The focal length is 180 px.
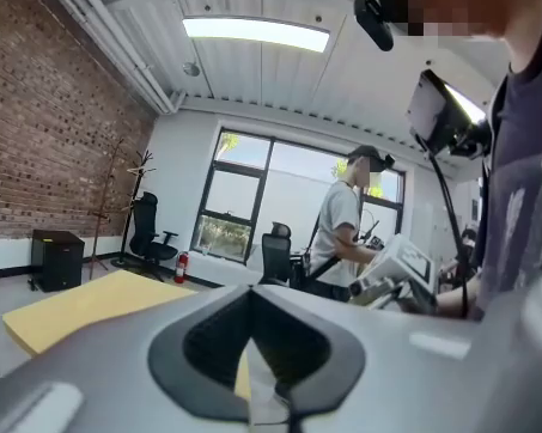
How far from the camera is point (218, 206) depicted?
2839 mm

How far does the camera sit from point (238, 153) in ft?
9.418

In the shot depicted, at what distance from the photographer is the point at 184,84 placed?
83.84 inches

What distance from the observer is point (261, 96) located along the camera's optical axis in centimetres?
231.9

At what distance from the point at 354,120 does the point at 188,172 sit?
2.737 meters

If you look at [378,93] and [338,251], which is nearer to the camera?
[338,251]

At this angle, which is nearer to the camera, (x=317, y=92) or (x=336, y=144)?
(x=317, y=92)

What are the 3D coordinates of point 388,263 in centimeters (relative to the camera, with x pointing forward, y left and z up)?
(19.8, -13.8, -5.8)

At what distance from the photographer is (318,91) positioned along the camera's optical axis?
2.035 m

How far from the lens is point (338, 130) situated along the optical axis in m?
2.623

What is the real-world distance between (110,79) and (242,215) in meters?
2.702

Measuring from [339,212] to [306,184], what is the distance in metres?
2.216

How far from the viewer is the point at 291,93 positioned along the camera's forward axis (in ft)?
7.148

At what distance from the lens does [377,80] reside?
1.623 m

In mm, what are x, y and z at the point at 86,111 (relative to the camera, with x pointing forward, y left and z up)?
(1174, 2030, 1125)

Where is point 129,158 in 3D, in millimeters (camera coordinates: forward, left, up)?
(2154, 2146, 852)

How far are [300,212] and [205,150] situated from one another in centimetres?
183.5

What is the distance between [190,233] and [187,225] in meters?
0.140

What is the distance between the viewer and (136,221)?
75.25 inches

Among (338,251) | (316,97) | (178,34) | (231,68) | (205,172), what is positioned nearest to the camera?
(338,251)

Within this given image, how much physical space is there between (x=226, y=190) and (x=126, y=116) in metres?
1.926

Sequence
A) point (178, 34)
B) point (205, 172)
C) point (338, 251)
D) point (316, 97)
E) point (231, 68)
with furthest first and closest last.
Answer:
point (205, 172) > point (316, 97) > point (231, 68) > point (178, 34) > point (338, 251)

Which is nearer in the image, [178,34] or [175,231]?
[178,34]
